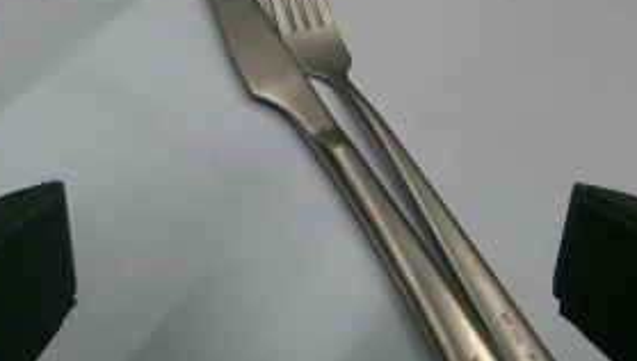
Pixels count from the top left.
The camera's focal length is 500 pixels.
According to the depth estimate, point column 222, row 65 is 17.6 centimetres from the camera.
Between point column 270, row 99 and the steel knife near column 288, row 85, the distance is 0.9 centimetres.
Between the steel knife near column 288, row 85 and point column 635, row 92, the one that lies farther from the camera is point column 635, row 92.
